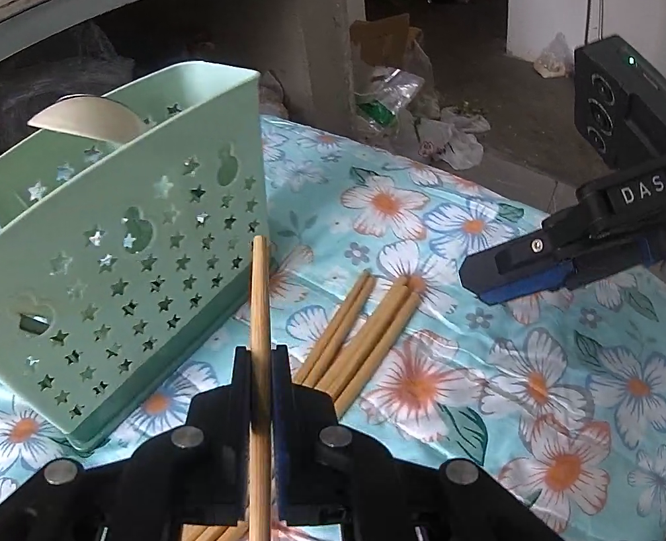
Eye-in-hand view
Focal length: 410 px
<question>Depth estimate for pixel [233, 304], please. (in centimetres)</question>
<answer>25.4 cm.</answer>
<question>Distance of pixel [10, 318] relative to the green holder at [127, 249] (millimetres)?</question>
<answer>59 mm.</answer>
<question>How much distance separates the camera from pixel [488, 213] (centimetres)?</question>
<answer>29.6 cm.</answer>
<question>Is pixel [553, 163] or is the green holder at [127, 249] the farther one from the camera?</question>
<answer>Pixel [553, 163].</answer>
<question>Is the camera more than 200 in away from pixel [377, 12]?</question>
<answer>No.</answer>
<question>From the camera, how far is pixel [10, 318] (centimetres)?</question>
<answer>11.5 cm.</answer>
